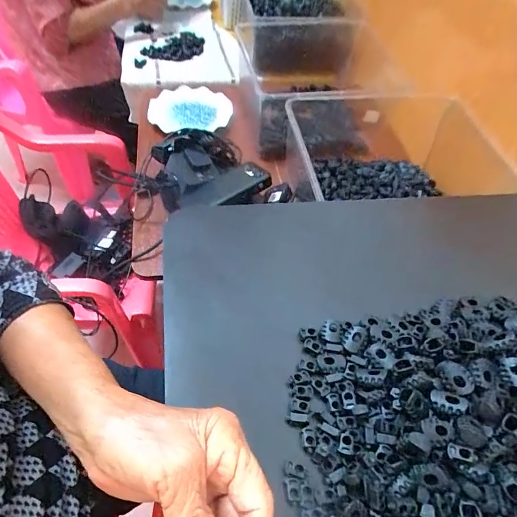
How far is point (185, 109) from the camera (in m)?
0.836
